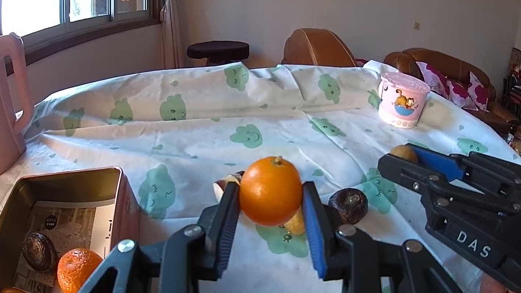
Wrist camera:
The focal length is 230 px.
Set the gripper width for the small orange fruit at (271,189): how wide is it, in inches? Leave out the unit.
1.2
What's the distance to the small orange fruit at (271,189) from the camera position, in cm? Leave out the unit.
10.6
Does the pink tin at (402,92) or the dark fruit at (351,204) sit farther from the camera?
pink tin
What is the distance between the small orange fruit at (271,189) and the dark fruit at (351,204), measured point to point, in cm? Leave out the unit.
11.2
